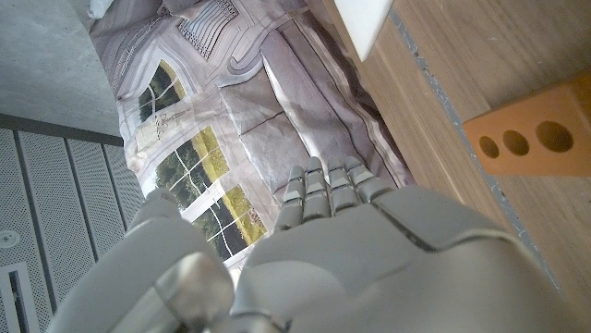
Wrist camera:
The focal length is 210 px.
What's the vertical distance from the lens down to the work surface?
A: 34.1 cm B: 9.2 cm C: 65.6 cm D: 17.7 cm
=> D
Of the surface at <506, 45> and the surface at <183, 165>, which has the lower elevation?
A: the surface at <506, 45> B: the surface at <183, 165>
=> A
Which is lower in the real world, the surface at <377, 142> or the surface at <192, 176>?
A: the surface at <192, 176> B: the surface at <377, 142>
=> B
